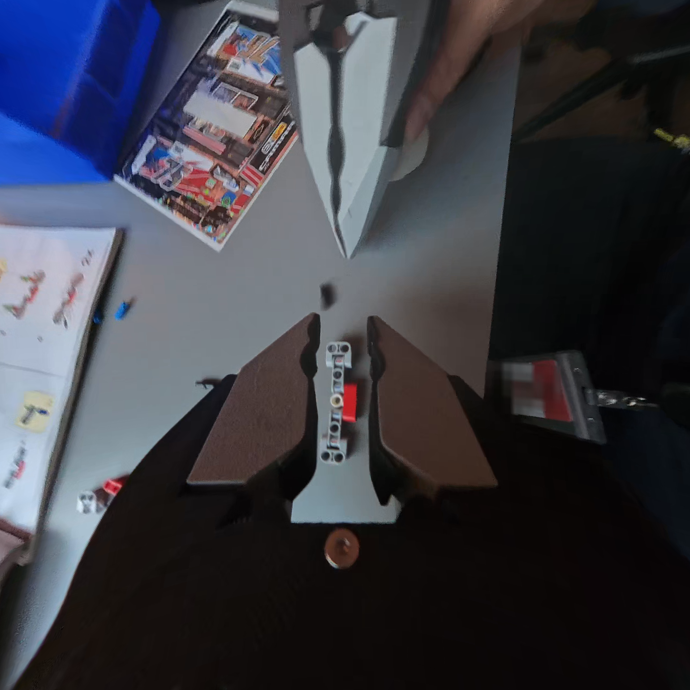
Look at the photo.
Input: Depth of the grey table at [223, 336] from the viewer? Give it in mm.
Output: 214 mm
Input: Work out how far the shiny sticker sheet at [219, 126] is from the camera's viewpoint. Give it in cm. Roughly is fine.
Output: 25 cm
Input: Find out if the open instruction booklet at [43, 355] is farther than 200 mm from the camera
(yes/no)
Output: yes
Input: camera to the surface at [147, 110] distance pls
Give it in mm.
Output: 280 mm
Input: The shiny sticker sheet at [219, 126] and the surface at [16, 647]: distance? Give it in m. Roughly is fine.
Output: 0.43 m
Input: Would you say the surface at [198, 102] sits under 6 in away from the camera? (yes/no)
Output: no
